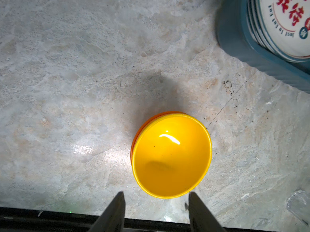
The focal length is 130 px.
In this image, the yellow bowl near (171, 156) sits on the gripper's right.
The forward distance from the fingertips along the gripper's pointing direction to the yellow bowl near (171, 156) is 11.2 cm.
